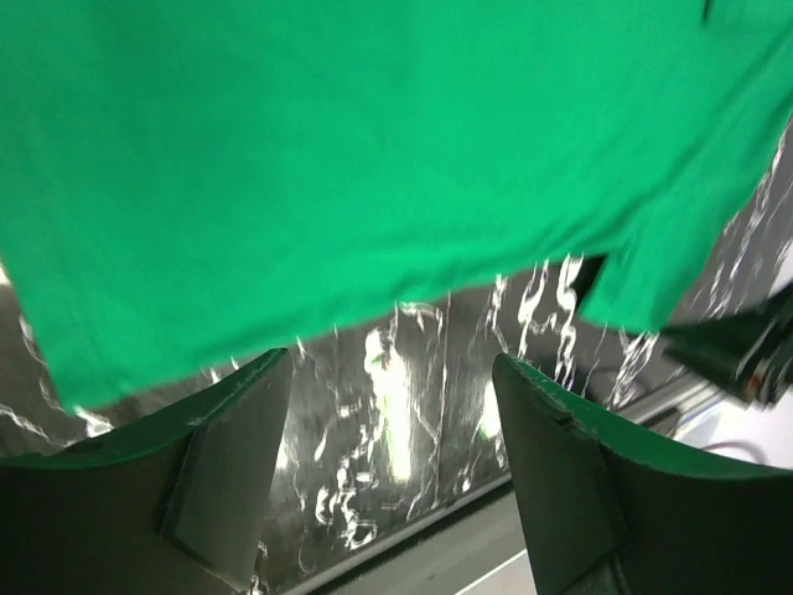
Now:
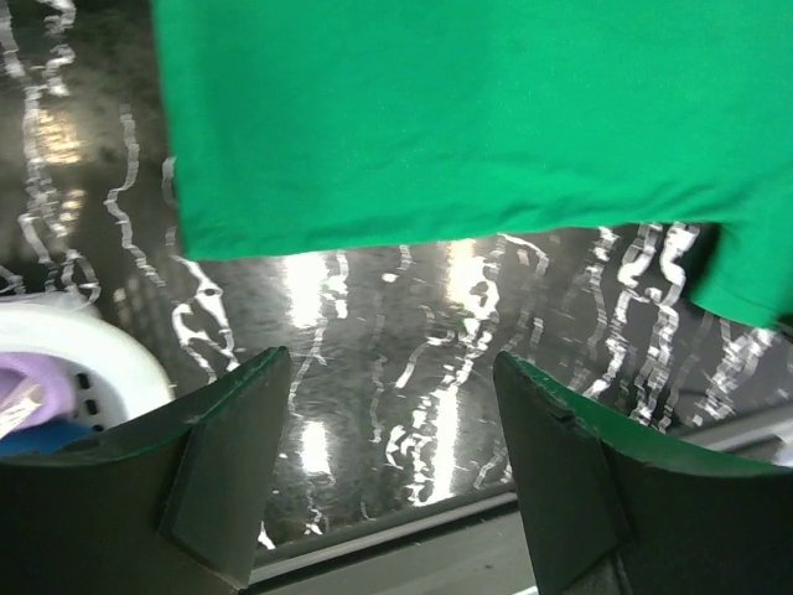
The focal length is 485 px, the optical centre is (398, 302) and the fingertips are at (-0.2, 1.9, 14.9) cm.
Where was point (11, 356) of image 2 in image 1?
out of view
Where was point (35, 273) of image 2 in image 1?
out of view
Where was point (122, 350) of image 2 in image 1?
out of view
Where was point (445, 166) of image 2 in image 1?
[327, 263]
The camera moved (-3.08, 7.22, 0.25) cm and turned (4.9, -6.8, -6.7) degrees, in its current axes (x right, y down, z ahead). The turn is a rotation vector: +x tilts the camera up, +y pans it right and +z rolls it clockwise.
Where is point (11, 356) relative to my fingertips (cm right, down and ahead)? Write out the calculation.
Same point in image 1: out of view, so can't triangulate
Depth: about 17.6 cm
Right of the camera: about -14.3 cm
Down from the camera: about 2.0 cm
Offset = (right, down, depth) - fingertips = (-14.3, 2.0, 17.6) - (-0.2, 1.9, 14.9) = (-14.1, 0.1, 2.7) cm
If I closed now, would that point be between the fingertips? no
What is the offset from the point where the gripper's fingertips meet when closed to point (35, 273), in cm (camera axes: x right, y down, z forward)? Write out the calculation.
Same point in image 1: out of view, so can't triangulate
Depth: about 21.2 cm
Right of the camera: about -16.1 cm
Down from the camera: about -1.3 cm
Offset = (right, down, depth) - fingertips = (-16.1, -1.3, 21.2) - (-0.2, 1.9, 14.9) = (-15.9, -3.2, 6.3) cm
If I closed now, would that point be between the fingertips? no
